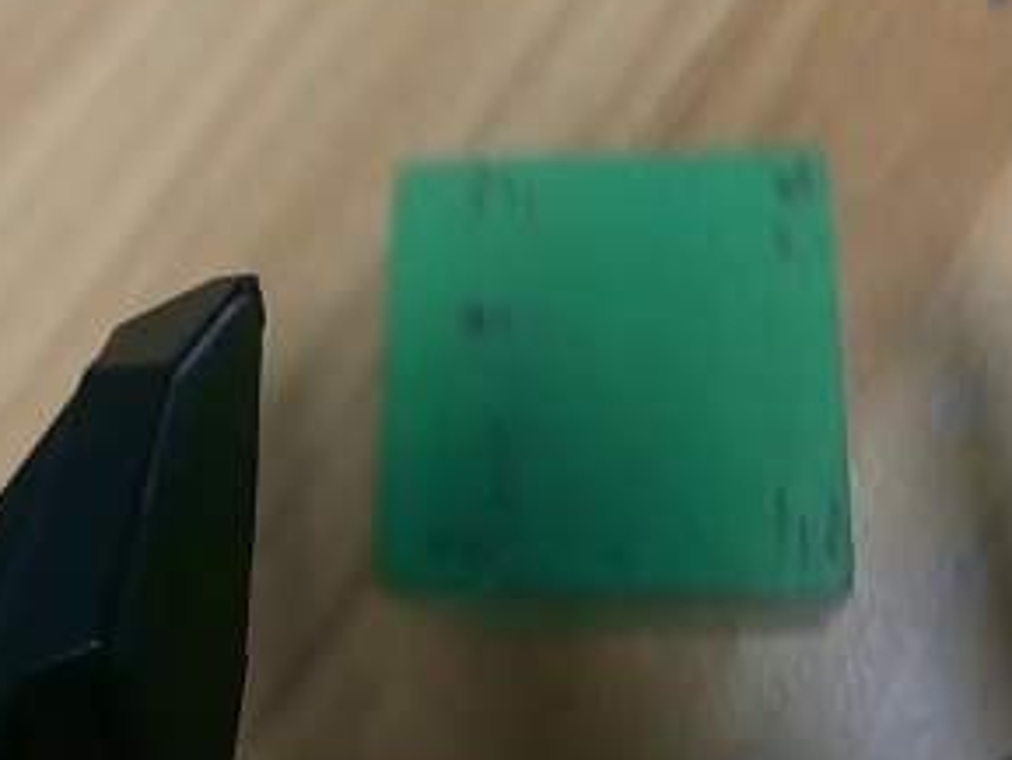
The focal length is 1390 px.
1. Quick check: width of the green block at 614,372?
I'd put it at 4.1 centimetres.
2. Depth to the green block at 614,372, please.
It's 12.2 centimetres away.
